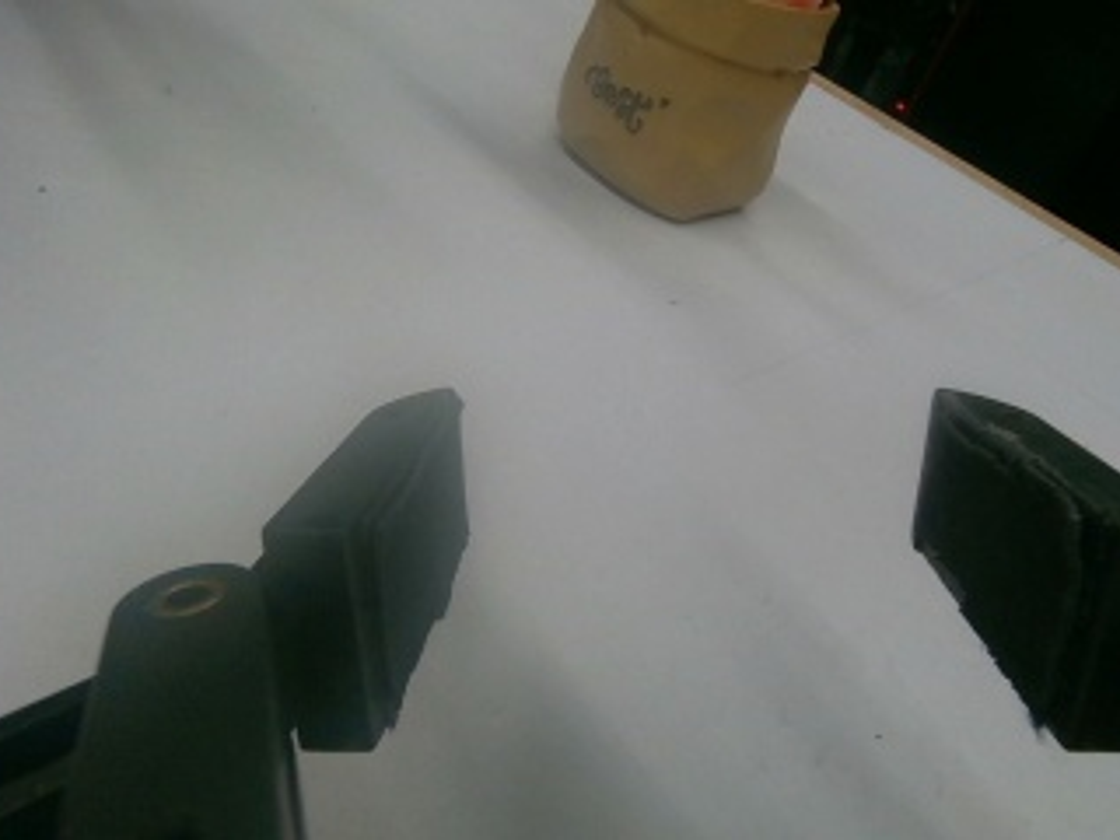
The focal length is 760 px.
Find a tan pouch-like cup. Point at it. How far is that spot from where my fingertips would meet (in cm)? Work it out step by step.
Where the fingertips would meet: at (692, 463), depth ≈ 11.2 cm
Tan pouch-like cup: at (687, 68), depth ≈ 24.0 cm
Ahead = object depth − fingertip depth = 24.0 − 11.2 = 12.8 cm
Right of the fingertips ≈ 0.9 cm
Down from the fingertips ≈ -11.8 cm
Straight-line distance = √(ahead² + right² + down²) = √(12.8² + 0.9² + (-11.8)²) = 17.4 cm
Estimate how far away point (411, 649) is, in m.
0.078
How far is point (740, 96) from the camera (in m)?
0.245
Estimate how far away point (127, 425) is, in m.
0.145
